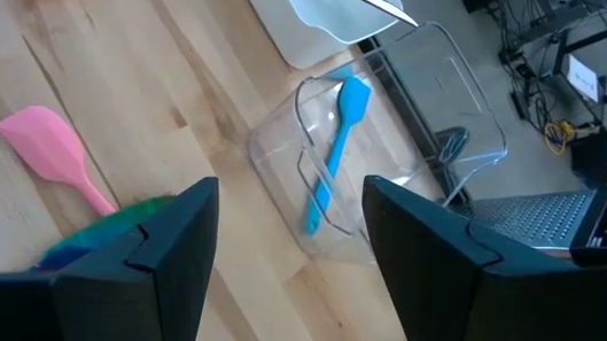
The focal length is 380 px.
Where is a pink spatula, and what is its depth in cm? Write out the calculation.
Location: (43, 139)
Edge pixels: (18, 112), (112, 213)
Span in the image = √((112 - 18)² + (213 - 112)²) = 138 px
True span ≈ 10.3 cm
Depth = focal length · true span / span in the image = 380 · 10.3 / 138 = 28.4 cm
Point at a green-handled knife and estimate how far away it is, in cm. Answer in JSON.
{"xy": [393, 8], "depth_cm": 42.5}
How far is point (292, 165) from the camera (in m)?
0.390
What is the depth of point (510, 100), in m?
2.394
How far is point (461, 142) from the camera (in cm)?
47.2
